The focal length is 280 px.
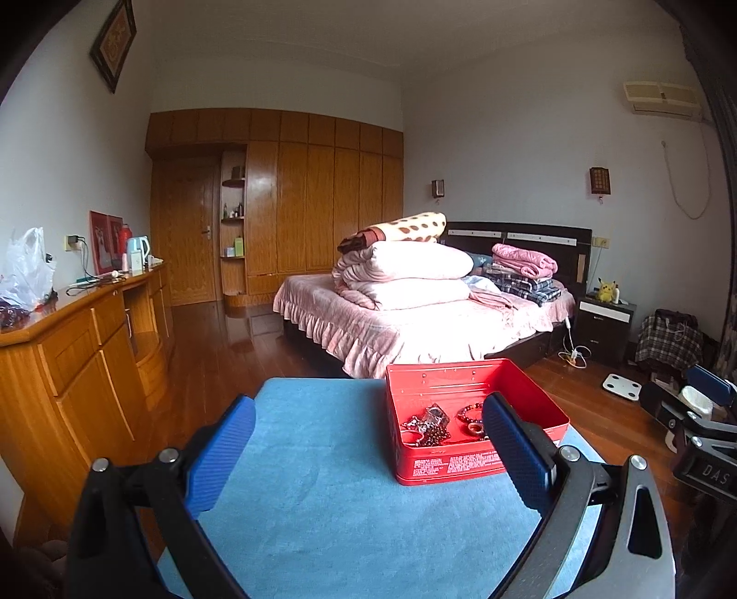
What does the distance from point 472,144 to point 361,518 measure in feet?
11.756

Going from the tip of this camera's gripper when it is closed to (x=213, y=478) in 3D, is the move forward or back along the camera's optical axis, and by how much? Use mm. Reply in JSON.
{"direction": "back", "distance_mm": 63}

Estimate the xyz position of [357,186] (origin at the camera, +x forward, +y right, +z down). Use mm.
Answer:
(3616, -146, -1743)

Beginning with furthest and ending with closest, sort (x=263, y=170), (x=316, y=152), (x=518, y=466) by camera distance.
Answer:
(x=316, y=152) > (x=263, y=170) > (x=518, y=466)

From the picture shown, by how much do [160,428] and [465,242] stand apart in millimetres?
3276

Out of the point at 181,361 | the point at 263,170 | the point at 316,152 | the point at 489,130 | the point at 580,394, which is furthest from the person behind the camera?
the point at 316,152

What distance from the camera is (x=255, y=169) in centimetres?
290.3

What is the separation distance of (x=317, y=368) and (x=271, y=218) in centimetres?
222.3

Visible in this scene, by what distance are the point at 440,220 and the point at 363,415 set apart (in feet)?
4.092

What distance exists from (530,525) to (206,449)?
34.0 cm

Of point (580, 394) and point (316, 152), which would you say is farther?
point (316, 152)

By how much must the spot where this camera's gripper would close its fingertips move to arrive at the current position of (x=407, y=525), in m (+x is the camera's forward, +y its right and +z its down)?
(0.115, 0.043, 0.197)

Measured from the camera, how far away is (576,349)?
1.767m

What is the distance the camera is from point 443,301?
145.7 centimetres

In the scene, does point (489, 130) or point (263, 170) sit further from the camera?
point (263, 170)

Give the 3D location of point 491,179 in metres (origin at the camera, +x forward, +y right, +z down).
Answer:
(2.676, 1.363, -1.490)

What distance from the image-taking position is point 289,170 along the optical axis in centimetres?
311.1

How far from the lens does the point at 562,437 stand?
302 mm

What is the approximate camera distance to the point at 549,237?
2192 mm

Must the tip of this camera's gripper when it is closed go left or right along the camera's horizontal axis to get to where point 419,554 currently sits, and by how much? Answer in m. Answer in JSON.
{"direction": "right", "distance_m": 0.052}

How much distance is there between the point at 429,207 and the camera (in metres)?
3.567

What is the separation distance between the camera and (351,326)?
52.66 inches

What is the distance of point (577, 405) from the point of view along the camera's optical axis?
119.1 centimetres

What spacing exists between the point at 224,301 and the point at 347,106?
126.23 inches

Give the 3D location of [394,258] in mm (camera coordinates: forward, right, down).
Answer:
(1246, 117, -248)

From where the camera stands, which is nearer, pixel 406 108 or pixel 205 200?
pixel 205 200

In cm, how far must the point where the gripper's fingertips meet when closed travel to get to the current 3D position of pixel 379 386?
43.8
